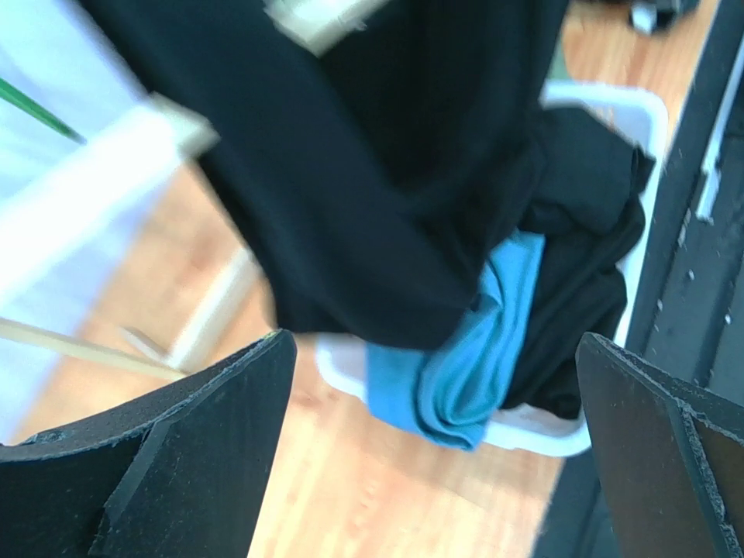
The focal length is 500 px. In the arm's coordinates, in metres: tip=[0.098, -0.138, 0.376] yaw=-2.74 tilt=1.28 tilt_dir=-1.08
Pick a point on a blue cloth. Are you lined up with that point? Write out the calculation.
Blue cloth: at (435, 390)
Spot straight below the gripper: (543, 437)
Offset right in the image ≈ -0.069 m
Offset up in the image ≈ 0.029 m
Image right, in the arm's axes = (cos(yaw), sin(yaw)) = (cos(-2.74), sin(-2.74)) = (-0.920, -0.391)
Image up, in the arm's axes = (-sin(yaw), cos(yaw)) = (0.391, -0.920)
Move = offset right × image right + offset up × image up = -0.069 × (-0.920, -0.391) + 0.029 × (0.391, -0.920) = (0.075, 0.000) m
New position = tip + move = (0.098, -0.138) + (0.075, 0.000) = (0.173, -0.138) m
Length of the move = √(0.075² + 0.000²) = 0.075 m
Lined up (within 0.02 m)? 0.075 ≥ 0.02, so no
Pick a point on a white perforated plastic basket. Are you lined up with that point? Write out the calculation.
White perforated plastic basket: at (525, 427)
Spot straight below the gripper: (543, 437)
Offset right in the image ≈ -0.015 m
Offset up in the image ≈ 0.008 m
Image right, in the arm's axes = (cos(yaw), sin(yaw)) = (cos(-2.74), sin(-2.74)) = (-0.920, -0.391)
Image up, in the arm's axes = (-sin(yaw), cos(yaw)) = (0.391, -0.920)
Move = offset right × image right + offset up × image up = -0.015 × (-0.920, -0.391) + 0.008 × (0.391, -0.920) = (0.017, -0.001) m
New position = tip + move = (0.098, -0.138) + (0.017, -0.001) = (0.115, -0.139) m
Length of the move = √(0.017² + (-0.001)²) = 0.017 m
Lined up (within 0.02 m)? 0.017 < 0.02, so yes
